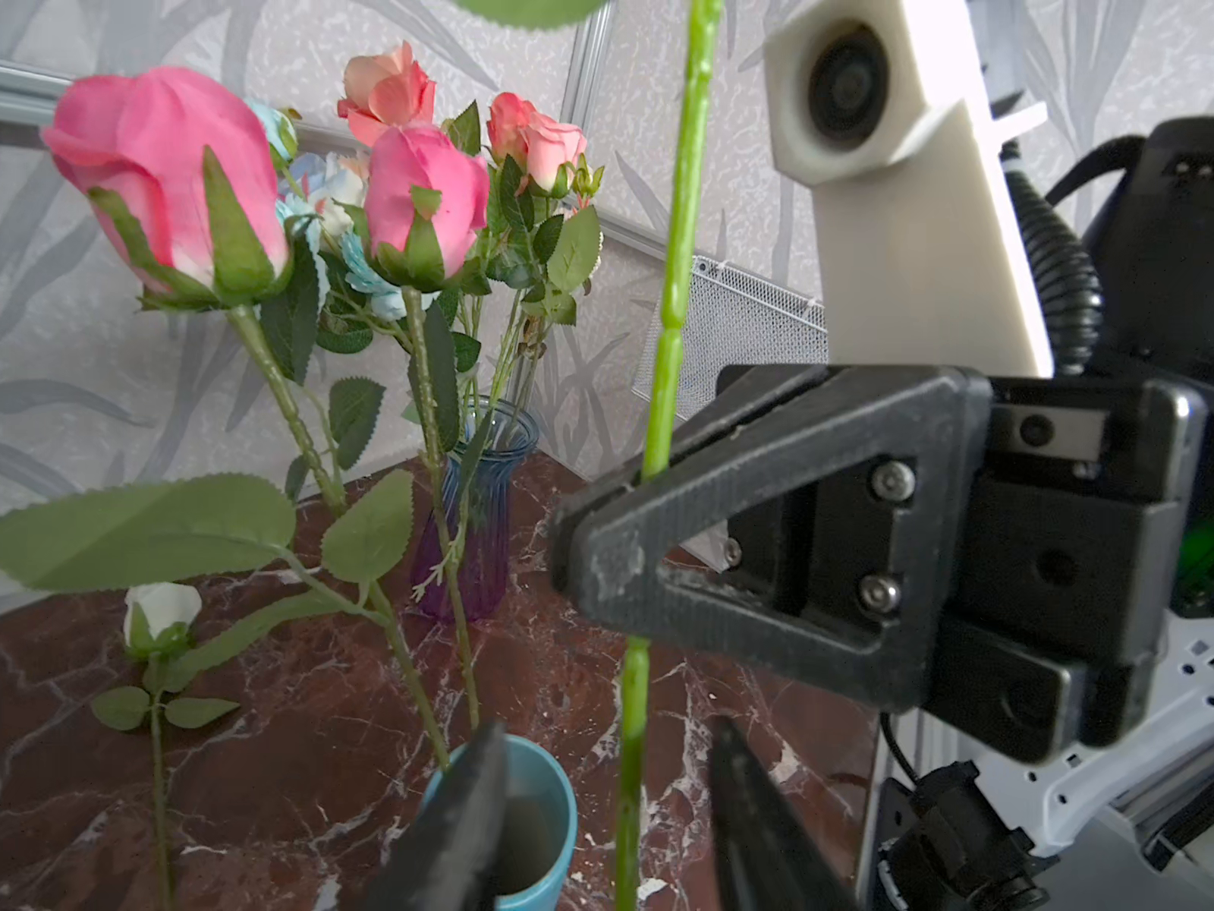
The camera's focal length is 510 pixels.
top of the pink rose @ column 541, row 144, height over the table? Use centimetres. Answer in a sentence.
Its top is 46.3 centimeters up.
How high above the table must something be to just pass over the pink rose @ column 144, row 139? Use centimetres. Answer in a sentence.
It reaches 44.7 centimeters.
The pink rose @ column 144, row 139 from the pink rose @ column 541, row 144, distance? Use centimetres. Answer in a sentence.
My estimate is 33.6 centimeters.
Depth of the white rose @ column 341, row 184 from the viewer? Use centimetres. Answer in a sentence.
It's about 33.8 centimeters away.
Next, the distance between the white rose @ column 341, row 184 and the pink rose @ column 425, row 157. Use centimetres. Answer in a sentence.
They're about 17.9 centimeters apart.
